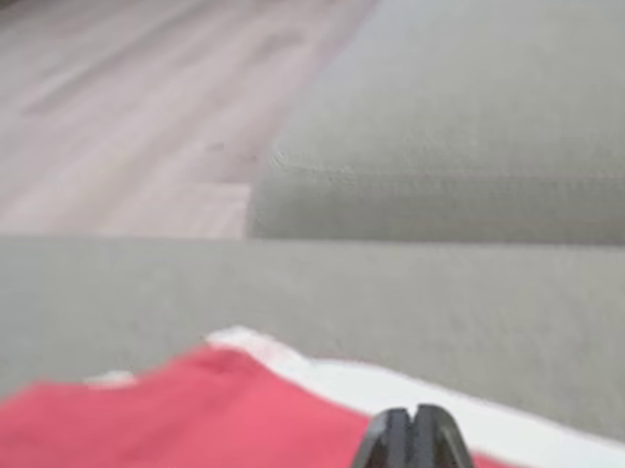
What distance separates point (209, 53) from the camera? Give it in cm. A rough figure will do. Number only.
194
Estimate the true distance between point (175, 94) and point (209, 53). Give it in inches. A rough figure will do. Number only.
11
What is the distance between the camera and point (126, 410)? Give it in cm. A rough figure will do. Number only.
15
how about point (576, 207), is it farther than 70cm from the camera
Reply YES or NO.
NO.
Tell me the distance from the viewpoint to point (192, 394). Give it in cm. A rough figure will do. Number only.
16
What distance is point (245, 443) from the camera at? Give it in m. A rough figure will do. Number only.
0.15
